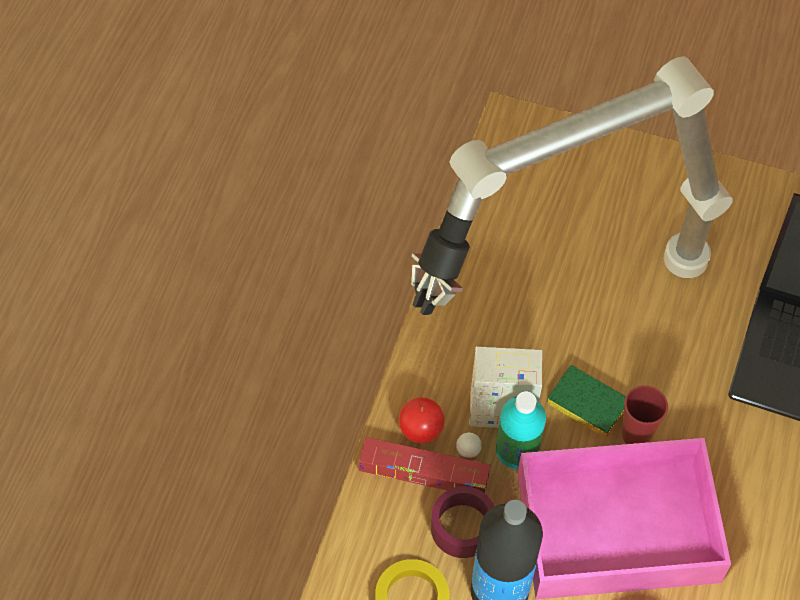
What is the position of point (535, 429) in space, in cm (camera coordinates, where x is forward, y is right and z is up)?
(244.0, 20.4, -19.5)

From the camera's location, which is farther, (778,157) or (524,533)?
(778,157)

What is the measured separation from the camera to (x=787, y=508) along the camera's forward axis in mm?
2517

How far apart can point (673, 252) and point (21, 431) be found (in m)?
1.532

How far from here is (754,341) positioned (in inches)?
104.39

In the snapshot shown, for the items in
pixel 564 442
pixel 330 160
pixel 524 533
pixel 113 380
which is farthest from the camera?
pixel 330 160

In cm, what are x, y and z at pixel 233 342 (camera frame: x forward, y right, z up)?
(360.2, -37.0, -9.4)

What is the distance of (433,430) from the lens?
2519 mm

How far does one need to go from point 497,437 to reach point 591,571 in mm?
250

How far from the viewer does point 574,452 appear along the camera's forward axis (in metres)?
2.474

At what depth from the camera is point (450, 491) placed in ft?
8.106

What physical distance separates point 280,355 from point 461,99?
823 mm

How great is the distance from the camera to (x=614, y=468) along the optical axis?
8.335 feet

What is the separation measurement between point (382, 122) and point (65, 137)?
0.759 metres

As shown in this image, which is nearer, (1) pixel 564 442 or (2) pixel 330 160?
(1) pixel 564 442

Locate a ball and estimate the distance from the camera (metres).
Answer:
(468, 445), 2.521 metres

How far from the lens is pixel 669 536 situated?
2487mm

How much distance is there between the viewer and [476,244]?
9.029 ft
